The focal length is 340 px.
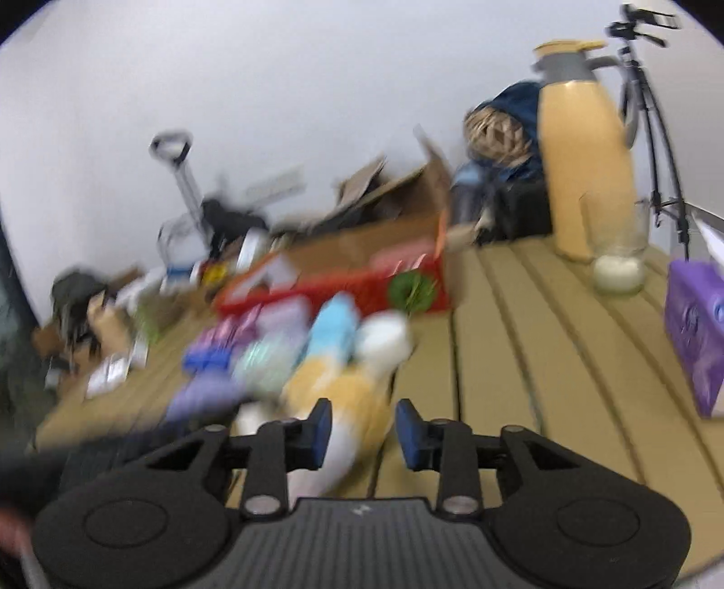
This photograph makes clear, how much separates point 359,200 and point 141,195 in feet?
3.754

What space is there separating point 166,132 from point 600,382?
1.536m

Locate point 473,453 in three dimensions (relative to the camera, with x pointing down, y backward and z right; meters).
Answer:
(0.032, -0.078, 0.028)

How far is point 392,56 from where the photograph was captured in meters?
0.811

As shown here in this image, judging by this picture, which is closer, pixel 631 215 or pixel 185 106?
pixel 631 215

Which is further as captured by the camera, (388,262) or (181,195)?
(181,195)

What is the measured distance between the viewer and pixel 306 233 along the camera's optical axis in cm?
69.5

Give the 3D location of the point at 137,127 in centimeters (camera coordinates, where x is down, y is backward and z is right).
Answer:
(-86.6, -102.4, -98.2)

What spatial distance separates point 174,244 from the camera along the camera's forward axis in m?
1.292

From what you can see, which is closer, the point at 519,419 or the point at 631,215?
the point at 519,419

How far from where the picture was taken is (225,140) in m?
1.037

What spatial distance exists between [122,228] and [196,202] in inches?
27.72

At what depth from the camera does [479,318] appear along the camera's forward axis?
1.135 feet

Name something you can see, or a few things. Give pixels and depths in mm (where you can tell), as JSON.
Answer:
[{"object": "plush", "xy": [344, 399], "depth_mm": 211}, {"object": "purple tissue pack", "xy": [697, 331]}, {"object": "slatted wooden table", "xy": [521, 345], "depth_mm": 286}, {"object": "yellow thermos", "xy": [584, 163], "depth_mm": 315}, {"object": "red cardboard box", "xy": [362, 277], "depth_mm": 370}, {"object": "glass jar", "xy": [620, 258]}]

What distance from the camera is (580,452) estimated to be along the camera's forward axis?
17.1 centimetres

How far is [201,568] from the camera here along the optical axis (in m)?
0.037

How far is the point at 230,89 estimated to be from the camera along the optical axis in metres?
0.928

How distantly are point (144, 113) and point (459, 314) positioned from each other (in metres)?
1.508
